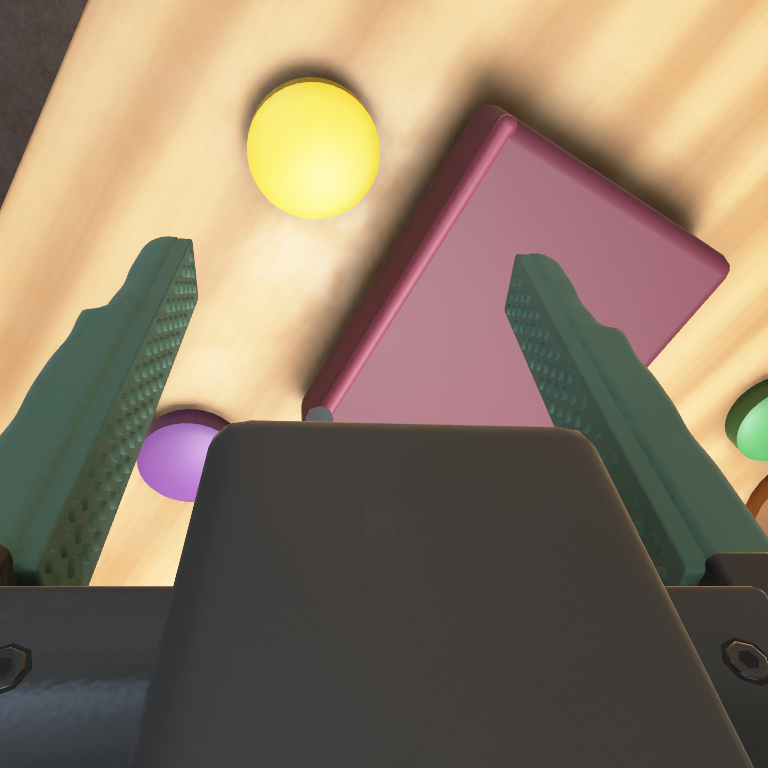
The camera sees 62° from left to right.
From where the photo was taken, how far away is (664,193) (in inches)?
12.38

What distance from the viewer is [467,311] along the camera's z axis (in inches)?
11.47

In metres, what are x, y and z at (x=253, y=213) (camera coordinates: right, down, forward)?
(-0.060, -0.078, 0.295)

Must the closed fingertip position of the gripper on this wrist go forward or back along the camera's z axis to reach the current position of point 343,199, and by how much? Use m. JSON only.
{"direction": "forward", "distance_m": 0.115}

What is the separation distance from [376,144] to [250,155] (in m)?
0.053

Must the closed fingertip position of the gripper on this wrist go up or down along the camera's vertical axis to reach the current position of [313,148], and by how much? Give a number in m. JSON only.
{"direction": "up", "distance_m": 0.070}

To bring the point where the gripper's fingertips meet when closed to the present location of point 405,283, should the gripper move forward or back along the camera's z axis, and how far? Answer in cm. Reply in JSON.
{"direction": "forward", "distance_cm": 11.4}

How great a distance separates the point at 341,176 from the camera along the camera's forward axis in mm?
275

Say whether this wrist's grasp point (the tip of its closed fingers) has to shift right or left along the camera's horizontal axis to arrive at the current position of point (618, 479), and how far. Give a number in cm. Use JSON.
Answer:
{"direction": "right", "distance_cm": 4.5}

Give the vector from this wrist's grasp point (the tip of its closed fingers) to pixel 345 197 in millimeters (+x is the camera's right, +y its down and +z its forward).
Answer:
(-10, -53, 114)

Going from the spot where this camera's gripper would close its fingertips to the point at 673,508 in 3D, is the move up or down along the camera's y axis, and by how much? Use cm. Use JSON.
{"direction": "down", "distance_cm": 4.6}

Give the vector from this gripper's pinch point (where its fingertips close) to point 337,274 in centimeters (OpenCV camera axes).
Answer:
(-1.6, -2.6, 15.1)

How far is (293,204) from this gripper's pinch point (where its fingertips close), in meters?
0.128

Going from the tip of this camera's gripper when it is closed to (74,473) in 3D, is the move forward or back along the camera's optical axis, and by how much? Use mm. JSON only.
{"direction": "back", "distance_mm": 77}

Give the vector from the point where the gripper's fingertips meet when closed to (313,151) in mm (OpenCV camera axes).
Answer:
(-22, -69, 102)

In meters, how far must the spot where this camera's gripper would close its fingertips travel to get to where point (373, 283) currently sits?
0.147

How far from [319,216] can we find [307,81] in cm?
5.5

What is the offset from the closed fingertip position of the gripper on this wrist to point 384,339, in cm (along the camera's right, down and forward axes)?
(0.7, 0.8, 12.8)

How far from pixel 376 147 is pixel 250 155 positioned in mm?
53

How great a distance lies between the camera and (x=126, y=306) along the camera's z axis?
126 mm
